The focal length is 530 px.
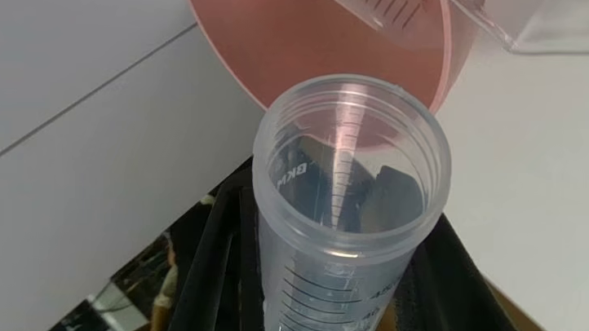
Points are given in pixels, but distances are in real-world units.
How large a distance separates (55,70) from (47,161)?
0.10 m

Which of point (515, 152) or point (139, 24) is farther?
point (139, 24)

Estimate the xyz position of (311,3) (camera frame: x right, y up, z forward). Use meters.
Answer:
(0.009, 0.087, 0.291)

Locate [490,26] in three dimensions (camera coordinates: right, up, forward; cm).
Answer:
(4.8, 3.4, 13.3)

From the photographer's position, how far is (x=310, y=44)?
0.29m

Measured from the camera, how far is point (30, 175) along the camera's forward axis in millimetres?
412

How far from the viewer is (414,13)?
0.23 metres

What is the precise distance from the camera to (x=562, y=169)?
0.28m

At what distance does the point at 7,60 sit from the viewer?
31.5 centimetres

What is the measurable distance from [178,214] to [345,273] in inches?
26.94

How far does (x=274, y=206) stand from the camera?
9.1 centimetres

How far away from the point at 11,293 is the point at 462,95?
0.48 m

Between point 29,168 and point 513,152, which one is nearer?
point 513,152

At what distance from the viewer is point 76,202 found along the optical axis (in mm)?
501

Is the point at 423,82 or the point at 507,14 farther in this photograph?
the point at 423,82

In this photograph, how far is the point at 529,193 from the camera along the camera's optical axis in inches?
11.98

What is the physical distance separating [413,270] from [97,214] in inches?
20.27

